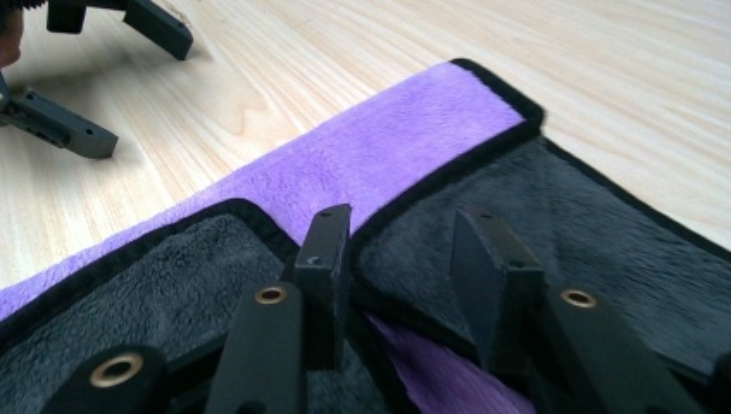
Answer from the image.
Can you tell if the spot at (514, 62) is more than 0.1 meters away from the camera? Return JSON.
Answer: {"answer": true}
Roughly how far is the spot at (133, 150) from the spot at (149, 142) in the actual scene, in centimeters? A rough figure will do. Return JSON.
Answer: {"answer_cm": 1}
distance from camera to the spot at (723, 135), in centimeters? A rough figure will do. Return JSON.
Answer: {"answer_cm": 19}
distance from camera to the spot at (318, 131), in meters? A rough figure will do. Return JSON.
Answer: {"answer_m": 0.20}
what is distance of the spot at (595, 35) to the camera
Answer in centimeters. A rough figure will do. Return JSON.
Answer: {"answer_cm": 25}
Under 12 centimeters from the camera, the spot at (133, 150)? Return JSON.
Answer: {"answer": false}
